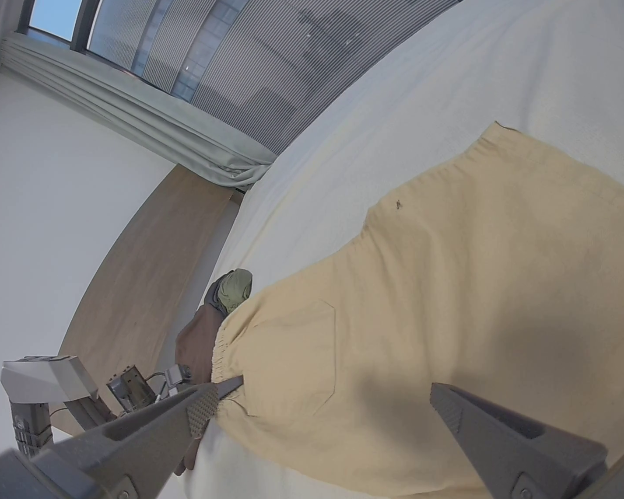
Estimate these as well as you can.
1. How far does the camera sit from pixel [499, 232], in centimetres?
roughly 13.7 cm
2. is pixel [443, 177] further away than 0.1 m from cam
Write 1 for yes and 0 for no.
1
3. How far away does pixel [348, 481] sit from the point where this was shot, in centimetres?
roughly 11.7 cm
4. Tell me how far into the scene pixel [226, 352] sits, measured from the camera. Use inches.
roughly 12.0 in
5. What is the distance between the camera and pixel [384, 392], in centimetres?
roughly 14.8 cm
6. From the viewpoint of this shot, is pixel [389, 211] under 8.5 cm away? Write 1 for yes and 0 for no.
0
